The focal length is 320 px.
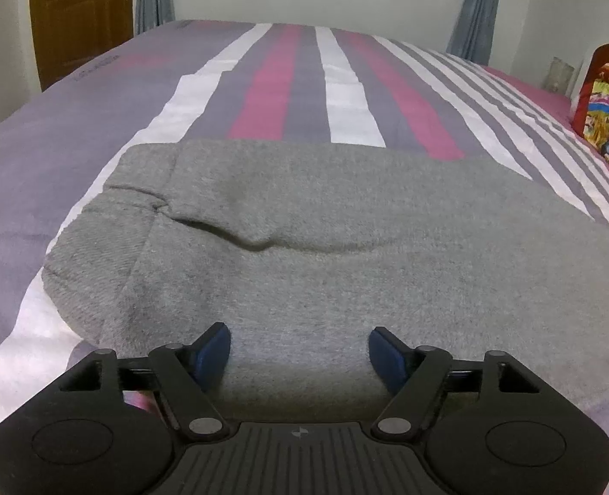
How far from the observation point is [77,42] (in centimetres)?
128.6

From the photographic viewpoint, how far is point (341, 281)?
174 mm

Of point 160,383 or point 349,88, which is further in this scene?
point 349,88

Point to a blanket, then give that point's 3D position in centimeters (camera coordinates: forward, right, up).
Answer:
[329, 295], at (16.7, 1.3, -2.6)

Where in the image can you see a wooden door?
(81, 10)

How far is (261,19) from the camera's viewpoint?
1.426 metres

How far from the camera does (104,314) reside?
122 millimetres

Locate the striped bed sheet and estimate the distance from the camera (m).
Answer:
(292, 83), 0.403 m

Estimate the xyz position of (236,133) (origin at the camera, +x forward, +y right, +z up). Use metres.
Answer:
(0.283, -0.064, 0.108)

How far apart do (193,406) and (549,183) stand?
44.2 centimetres

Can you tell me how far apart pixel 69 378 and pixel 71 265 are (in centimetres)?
8.7

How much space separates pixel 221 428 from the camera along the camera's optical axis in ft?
0.193

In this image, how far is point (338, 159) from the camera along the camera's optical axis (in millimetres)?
258

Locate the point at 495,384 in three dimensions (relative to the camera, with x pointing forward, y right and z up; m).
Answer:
(0.069, 0.052, -0.037)

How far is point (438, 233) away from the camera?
0.209 metres

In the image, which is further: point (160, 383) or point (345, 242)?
point (345, 242)

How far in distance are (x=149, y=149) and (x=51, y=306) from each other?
0.137 metres

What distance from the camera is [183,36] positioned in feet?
2.140

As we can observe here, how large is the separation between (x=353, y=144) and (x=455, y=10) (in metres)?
1.920

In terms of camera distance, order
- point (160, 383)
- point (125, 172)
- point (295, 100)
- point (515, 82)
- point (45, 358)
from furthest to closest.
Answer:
point (515, 82)
point (295, 100)
point (125, 172)
point (45, 358)
point (160, 383)
